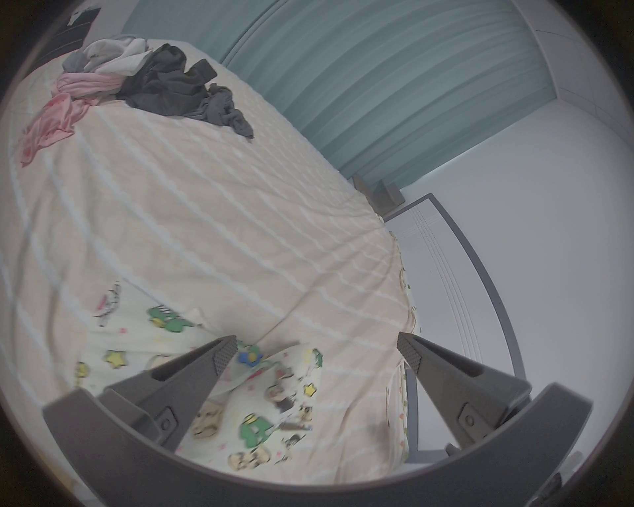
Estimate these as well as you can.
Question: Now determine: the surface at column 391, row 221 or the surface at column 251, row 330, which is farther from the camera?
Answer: The surface at column 391, row 221 is further away.

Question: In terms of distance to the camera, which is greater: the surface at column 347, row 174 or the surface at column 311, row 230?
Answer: That's the surface at column 347, row 174.

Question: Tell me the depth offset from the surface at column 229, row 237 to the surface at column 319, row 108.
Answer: That's about 69.8 cm.

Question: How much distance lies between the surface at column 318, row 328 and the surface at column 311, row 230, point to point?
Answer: Around 26.5 cm, point to point.

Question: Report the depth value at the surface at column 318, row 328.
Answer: It's roughly 33.9 cm from the lens.

